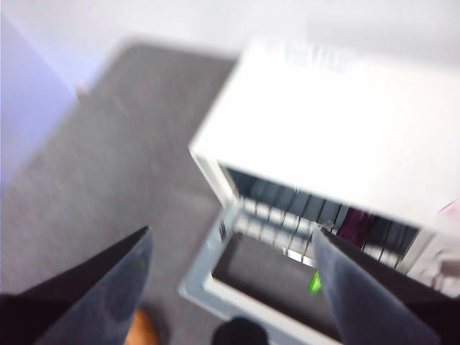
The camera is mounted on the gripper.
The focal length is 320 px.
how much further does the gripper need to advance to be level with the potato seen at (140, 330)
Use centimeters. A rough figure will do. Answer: around 24 cm
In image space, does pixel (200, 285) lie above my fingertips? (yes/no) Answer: no
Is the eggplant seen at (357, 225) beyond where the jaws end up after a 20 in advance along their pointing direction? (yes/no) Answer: no
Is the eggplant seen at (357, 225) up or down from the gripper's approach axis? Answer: down
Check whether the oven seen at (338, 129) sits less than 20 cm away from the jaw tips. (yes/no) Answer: no
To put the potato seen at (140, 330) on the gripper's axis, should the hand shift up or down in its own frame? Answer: down
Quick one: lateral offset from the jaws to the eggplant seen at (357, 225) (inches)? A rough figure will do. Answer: 6 in right
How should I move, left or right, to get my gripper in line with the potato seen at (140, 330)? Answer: left
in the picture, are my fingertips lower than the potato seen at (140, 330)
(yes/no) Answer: no
